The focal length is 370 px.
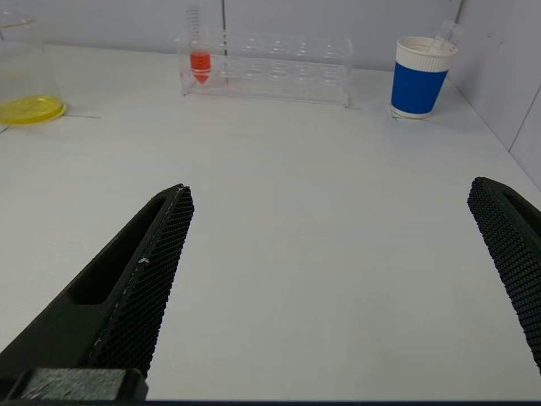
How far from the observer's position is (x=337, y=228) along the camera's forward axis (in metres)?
0.317

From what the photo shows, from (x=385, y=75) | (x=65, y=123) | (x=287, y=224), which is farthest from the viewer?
(x=385, y=75)

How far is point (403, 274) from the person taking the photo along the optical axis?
10.89 inches

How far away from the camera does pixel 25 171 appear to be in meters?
0.377

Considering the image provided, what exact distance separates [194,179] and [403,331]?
0.785ft

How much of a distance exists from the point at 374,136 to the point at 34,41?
1.303 feet

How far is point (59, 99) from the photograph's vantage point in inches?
18.77

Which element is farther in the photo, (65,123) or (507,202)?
(65,123)

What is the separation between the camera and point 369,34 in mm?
630

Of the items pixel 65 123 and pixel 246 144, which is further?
pixel 65 123

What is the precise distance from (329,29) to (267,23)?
107 millimetres

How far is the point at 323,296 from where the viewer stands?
0.260 m

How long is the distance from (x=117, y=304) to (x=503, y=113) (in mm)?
518

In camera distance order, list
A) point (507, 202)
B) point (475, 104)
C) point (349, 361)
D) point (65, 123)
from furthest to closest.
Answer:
point (475, 104) > point (65, 123) > point (349, 361) > point (507, 202)

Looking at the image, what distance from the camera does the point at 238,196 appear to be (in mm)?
350

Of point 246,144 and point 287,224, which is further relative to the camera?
point 246,144

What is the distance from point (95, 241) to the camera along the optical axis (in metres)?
0.302

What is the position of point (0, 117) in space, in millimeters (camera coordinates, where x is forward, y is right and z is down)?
(446, -307, -97)

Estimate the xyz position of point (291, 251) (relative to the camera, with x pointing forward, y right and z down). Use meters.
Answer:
(0.295, 0.018, 0.039)

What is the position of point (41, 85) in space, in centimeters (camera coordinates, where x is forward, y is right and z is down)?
(44.6, -26.2, -13.5)

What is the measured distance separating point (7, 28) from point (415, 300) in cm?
46.0

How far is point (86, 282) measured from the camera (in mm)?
88

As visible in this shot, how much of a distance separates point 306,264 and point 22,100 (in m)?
0.379
